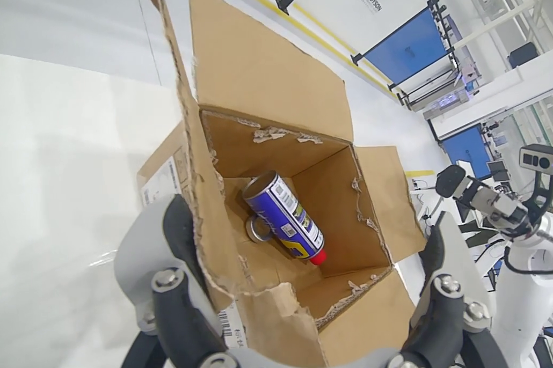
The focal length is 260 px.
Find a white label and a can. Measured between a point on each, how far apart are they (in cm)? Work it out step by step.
White label: pixel (164, 183), depth ≈ 27.2 cm
Can: pixel (268, 195), depth ≈ 38.3 cm
Difference across the image ≈ 9.5 cm
Depth difference = 38.3 − 27.2 = 11.1 cm
Straight-line distance = √(difference across the image² + depth difference²) = √(9.5² + 11.1²) = 14.6 cm
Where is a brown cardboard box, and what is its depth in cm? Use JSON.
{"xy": [271, 107], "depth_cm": 30.4}
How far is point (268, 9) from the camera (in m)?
2.085
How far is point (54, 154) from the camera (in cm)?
26.2
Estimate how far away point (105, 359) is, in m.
0.241
